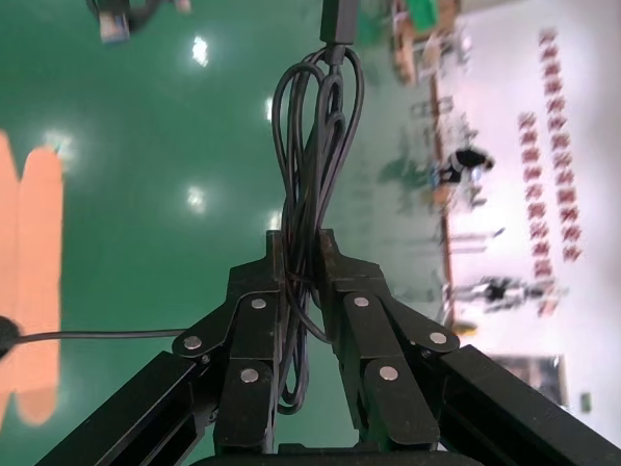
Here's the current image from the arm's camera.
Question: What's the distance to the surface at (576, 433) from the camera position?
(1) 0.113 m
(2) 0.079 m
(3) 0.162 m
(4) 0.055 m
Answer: 2

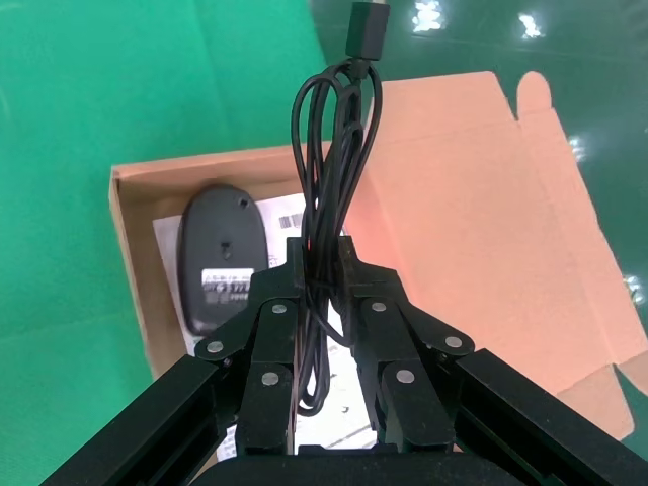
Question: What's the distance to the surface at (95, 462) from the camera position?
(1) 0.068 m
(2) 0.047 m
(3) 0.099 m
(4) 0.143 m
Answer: 1

